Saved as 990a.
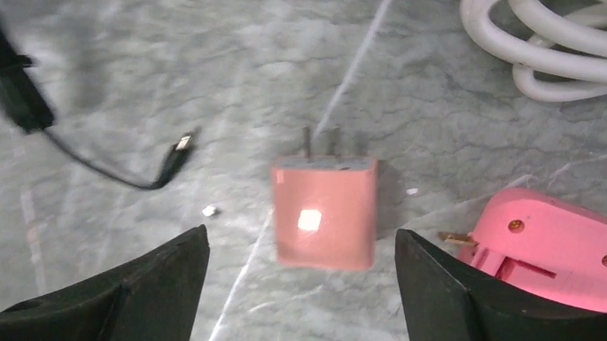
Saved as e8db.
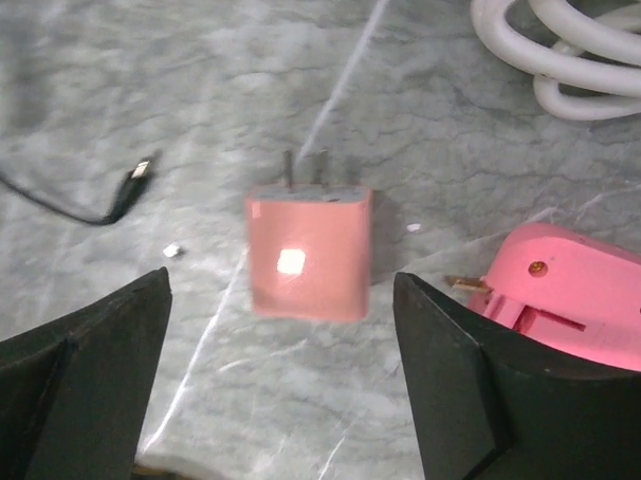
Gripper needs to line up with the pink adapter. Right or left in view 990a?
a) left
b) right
b
